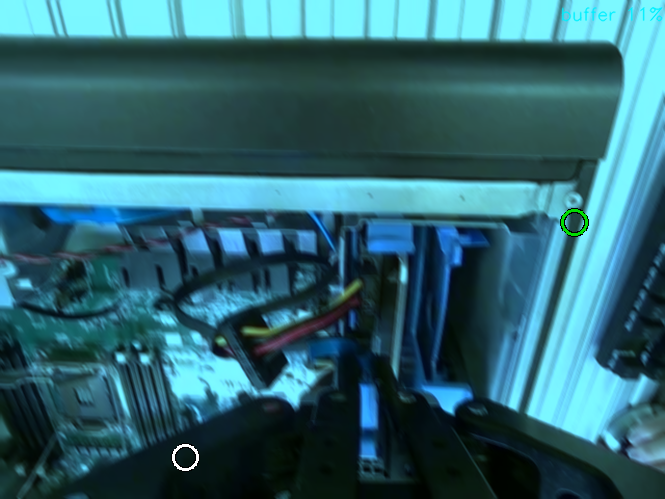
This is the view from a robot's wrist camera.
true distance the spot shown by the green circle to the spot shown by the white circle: 124 mm
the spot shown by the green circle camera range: 125 mm
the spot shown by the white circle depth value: 82 mm
